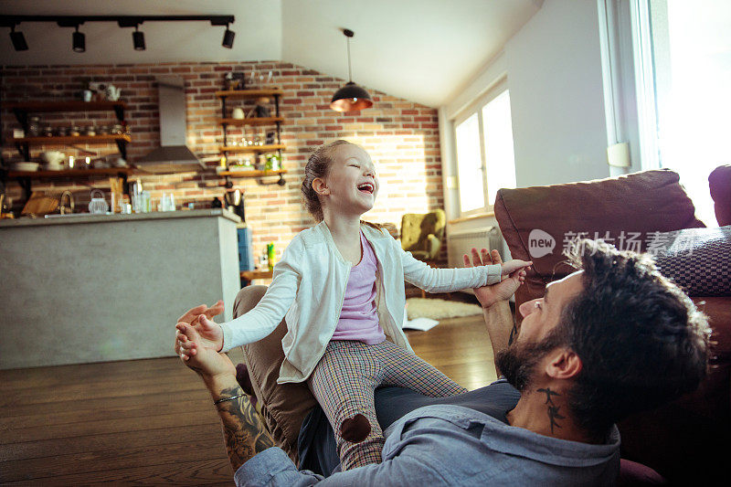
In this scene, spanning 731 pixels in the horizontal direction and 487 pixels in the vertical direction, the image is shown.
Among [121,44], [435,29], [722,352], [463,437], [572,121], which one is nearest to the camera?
[463,437]

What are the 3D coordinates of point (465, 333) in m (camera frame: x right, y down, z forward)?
(0.68, 0.62, 3.38)

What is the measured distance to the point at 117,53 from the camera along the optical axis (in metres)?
5.62

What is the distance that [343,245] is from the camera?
1.43 m

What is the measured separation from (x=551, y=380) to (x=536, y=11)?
3642 millimetres

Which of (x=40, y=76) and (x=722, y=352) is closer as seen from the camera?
(x=722, y=352)

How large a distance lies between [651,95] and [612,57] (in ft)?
1.13

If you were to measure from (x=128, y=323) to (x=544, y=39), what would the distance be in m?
3.54

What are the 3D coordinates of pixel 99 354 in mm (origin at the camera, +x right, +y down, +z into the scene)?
(-1804, 749, 3350)

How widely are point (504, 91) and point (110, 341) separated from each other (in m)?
3.90

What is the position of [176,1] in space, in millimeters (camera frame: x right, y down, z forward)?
(-1758, -2257, 4609)

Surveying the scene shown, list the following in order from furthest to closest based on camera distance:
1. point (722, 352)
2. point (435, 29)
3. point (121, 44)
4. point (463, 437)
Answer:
point (121, 44), point (435, 29), point (722, 352), point (463, 437)

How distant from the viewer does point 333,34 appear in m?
5.06

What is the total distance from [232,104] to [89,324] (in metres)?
3.48

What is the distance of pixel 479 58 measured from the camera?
15.4ft

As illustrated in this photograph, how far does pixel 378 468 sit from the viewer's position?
2.25 ft

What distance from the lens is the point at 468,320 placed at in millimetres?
3943

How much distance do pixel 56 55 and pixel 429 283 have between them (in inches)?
233

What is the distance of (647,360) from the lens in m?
0.64

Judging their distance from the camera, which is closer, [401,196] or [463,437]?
[463,437]

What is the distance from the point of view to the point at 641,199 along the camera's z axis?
1.74 metres

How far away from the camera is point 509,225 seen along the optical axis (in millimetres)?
1677

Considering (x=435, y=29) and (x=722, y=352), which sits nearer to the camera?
(x=722, y=352)
